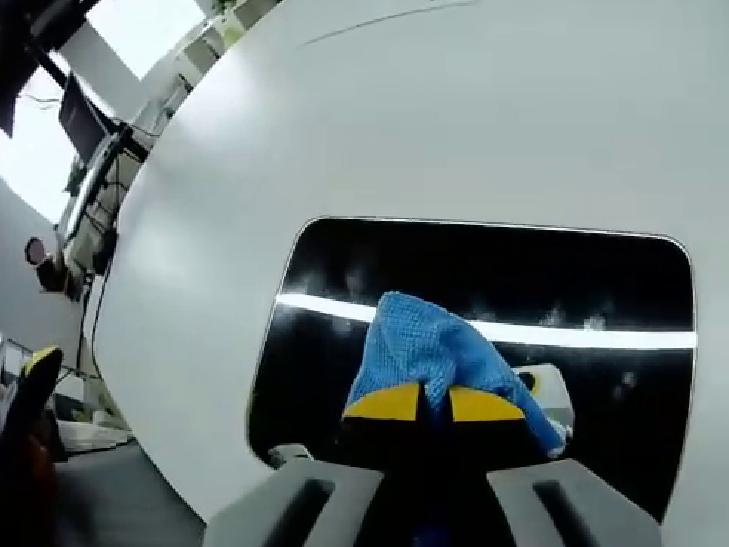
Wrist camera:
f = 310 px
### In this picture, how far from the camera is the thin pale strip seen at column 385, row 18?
That's 31.1 centimeters.

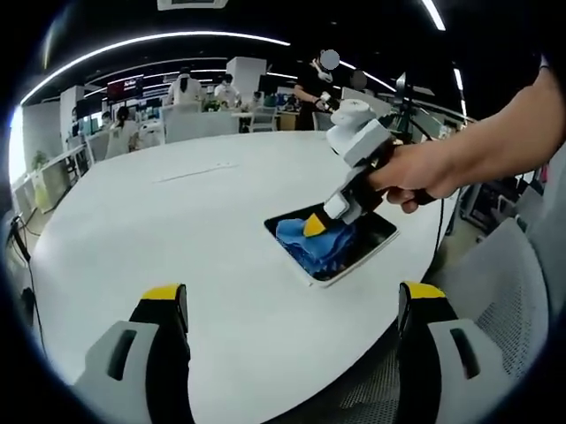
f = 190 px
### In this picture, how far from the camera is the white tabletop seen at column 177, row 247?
That's 27.8 centimeters.

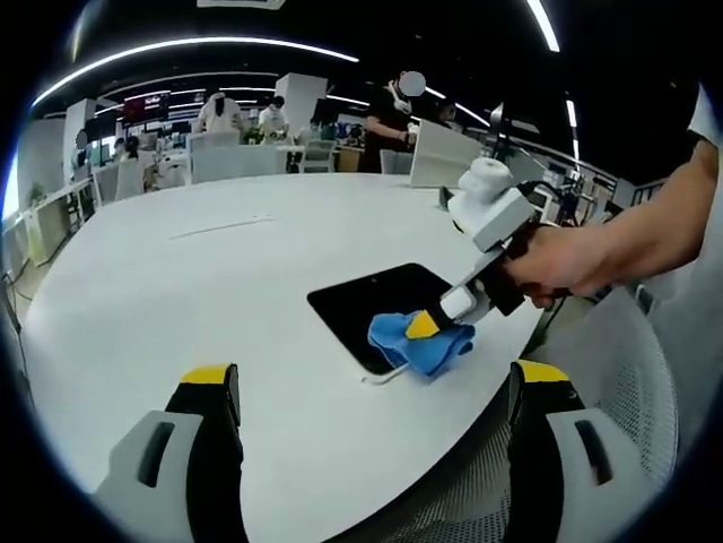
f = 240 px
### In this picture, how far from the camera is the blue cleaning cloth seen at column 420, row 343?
That's 24.7 centimeters.

